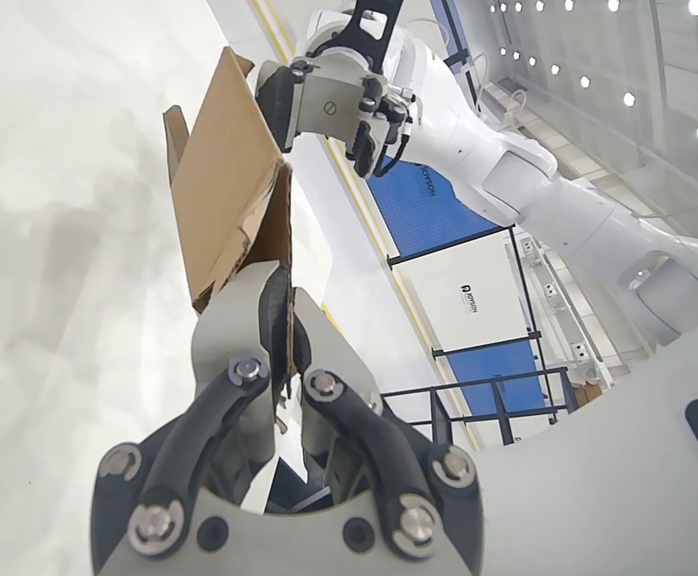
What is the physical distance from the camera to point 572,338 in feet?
15.533

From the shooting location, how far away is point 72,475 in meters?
0.190

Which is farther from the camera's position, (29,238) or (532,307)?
(532,307)

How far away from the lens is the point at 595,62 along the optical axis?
16.159 ft

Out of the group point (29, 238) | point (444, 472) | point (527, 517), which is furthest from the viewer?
point (527, 517)

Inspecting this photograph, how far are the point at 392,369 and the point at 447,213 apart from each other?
1.457 metres

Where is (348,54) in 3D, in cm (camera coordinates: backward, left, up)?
(-25.1, 0.0, 17.1)

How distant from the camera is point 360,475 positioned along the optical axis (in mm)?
75

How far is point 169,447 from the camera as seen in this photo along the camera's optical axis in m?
0.064

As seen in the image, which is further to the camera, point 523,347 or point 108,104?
point 523,347

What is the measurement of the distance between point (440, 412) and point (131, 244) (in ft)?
7.002

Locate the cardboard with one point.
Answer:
(218,188)

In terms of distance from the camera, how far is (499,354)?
3.866 m

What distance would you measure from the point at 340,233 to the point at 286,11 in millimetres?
1697

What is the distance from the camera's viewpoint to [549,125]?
5.951 m

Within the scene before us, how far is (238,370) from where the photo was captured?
8.2cm

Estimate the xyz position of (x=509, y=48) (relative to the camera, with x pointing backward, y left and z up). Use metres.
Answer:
(-5.776, -2.581, 3.841)

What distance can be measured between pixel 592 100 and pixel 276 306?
6841 mm
